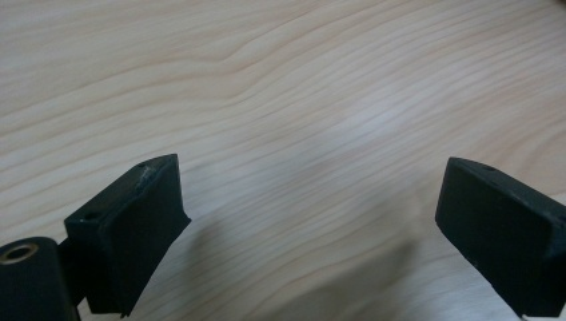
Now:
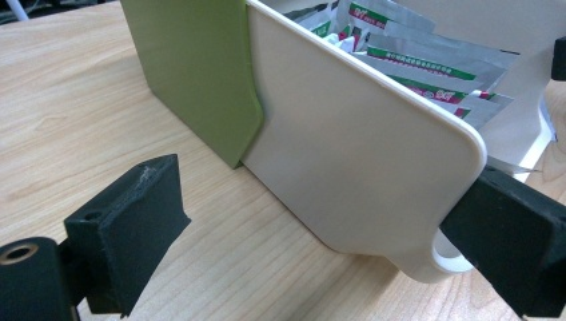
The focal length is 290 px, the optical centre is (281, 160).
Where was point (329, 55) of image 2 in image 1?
out of view
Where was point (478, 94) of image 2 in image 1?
out of view
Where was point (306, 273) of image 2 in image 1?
[546, 18]
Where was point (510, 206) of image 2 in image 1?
on the gripper
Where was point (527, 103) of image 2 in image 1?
out of view
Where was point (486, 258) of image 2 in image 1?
on the gripper
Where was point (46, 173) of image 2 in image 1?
out of view
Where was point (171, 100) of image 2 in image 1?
out of view
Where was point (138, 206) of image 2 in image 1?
on the gripper
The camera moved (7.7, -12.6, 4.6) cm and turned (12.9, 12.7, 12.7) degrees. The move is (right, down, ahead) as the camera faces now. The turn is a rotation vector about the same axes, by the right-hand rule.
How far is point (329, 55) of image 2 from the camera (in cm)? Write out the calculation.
Same point in image 1: out of view, so can't triangulate
Depth ~ 8.6 cm
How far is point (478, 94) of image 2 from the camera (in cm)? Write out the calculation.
Same point in image 1: out of view, so can't triangulate
Depth ~ 13.2 cm
